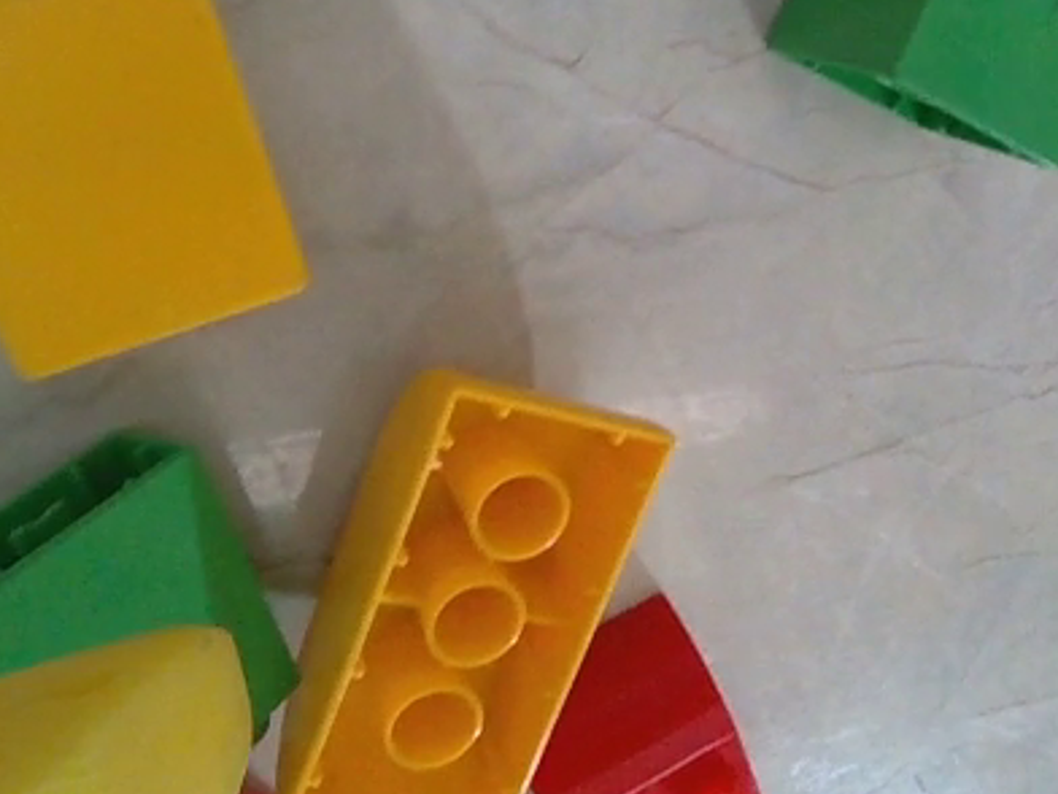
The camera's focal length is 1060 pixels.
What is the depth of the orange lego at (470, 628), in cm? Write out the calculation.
Physical size ≈ 3.5 cm
Edge pixels: (328, 572), (576, 671)
Size in pixels = √((576 - 328)² + (671 - 572)²) = 267 px
Depth = focal length × physical size / size in pixels = 1060 × 3.5 / 267 = 13.9 cm
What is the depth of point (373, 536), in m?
0.130
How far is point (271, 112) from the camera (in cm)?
12.7
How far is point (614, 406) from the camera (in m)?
0.159
